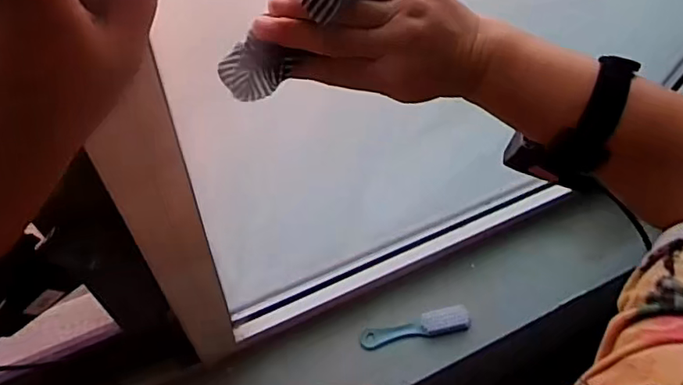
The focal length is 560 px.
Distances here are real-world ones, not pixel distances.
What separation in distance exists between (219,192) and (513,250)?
44.4 cm

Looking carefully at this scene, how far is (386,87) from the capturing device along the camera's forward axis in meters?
0.378

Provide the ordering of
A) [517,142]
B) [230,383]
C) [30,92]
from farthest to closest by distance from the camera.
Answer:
[230,383] > [517,142] > [30,92]

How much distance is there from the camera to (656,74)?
0.813 m

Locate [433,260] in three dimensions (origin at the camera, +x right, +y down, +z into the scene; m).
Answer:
(0.140, 0.103, 0.858)

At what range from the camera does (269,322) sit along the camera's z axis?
29.68 inches

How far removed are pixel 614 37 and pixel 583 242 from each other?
314 millimetres

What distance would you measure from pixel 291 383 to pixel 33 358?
31.6cm

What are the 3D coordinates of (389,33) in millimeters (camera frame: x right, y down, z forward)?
(30, -101, 355)

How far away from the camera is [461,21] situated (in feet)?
1.245

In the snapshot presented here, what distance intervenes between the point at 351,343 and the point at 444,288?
174 mm

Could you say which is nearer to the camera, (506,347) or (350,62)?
(350,62)

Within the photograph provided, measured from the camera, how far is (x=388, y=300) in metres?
0.858

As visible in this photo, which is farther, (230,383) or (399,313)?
(399,313)

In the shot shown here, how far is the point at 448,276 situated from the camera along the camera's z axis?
0.866 meters

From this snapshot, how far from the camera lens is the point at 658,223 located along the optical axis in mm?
376

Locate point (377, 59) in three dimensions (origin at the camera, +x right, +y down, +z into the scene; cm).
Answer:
(2.3, -8.6, 36.4)

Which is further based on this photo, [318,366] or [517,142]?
[318,366]

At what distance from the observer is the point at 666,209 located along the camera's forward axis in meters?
0.372

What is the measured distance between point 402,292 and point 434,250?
0.267ft

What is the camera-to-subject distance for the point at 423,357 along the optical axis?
79.7cm

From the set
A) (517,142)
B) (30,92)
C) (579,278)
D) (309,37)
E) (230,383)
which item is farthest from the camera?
(579,278)

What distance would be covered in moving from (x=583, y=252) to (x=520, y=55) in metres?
0.520
